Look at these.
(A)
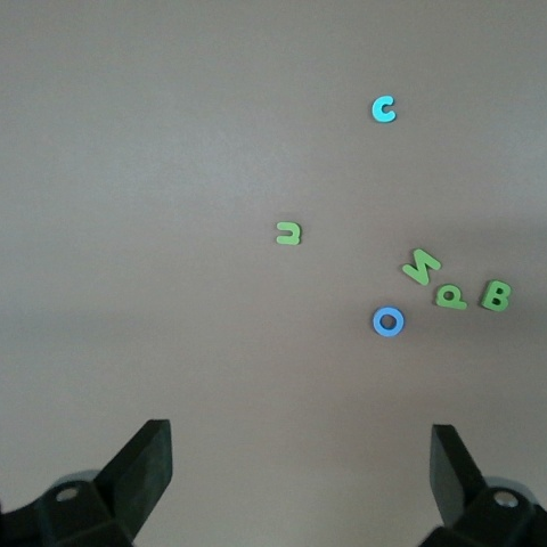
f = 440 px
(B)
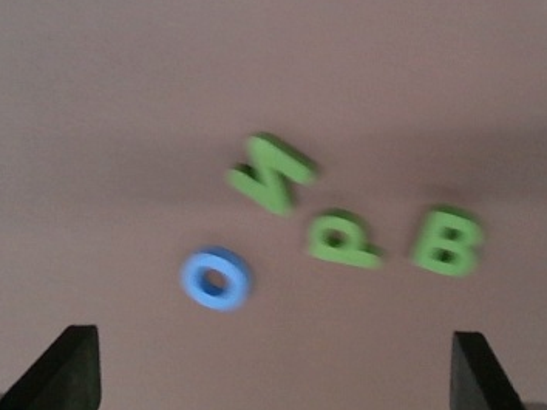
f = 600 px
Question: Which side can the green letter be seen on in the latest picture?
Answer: right

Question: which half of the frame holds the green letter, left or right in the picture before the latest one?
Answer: right

